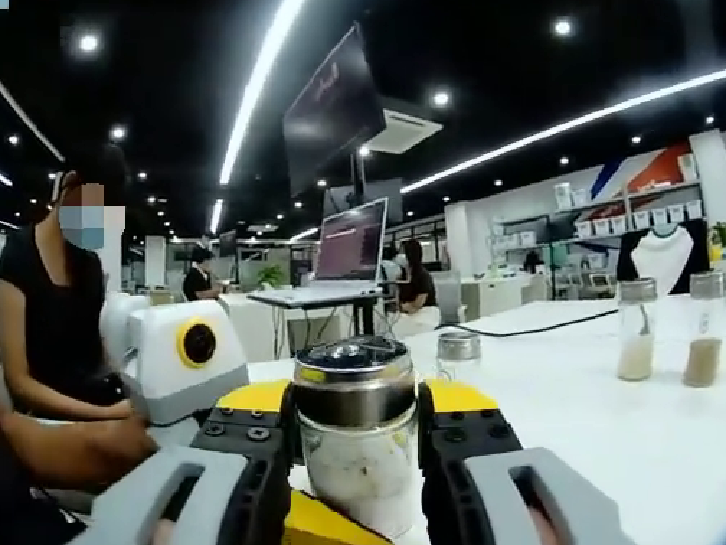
(1) Which has the larger distance to the camera, the bottle at (360, 470) or the laptop at (349, 247)?
Solution: The laptop.
(2) Of the two, the spot at (608, 183) and the spot at (244, 247), which one is farther back?
Solution: The spot at (244, 247).
(3) How far into the scene is the spot at (321, 302), counting from the camera in m?
Solution: 0.66 m.
(4) need distance the bottle at (360, 470) to the laptop at (349, 247)
[m]
Solution: 0.80 m.
(5) farther from camera: the spot at (404, 439) or the spot at (578, 55)?
Solution: The spot at (578, 55).
